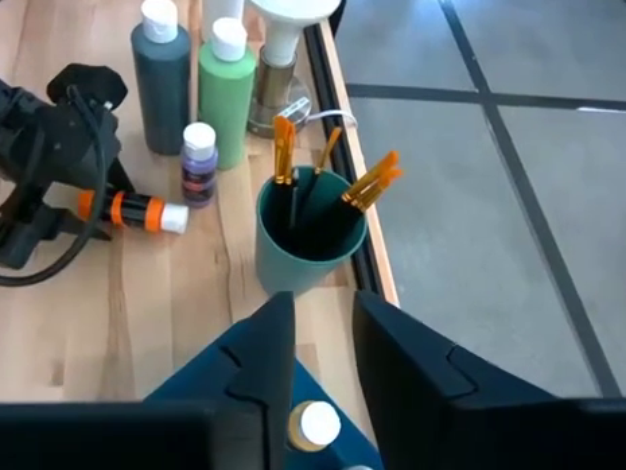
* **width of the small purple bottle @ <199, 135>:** 3.0 cm
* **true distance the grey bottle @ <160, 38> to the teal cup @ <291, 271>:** 21.9 cm
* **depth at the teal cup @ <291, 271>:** 34.0 cm
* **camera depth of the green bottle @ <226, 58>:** 36.0 cm
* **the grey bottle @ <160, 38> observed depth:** 35.8 cm
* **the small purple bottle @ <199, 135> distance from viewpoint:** 37.5 cm
